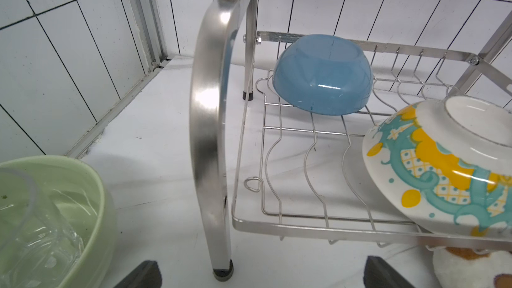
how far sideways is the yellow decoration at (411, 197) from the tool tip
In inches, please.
Right 4.4 in
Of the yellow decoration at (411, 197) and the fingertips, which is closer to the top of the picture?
The yellow decoration at (411, 197)
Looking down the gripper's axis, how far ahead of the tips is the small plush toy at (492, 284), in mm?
Approximately 28 mm
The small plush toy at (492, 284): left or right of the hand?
Right
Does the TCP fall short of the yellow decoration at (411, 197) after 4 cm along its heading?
Yes
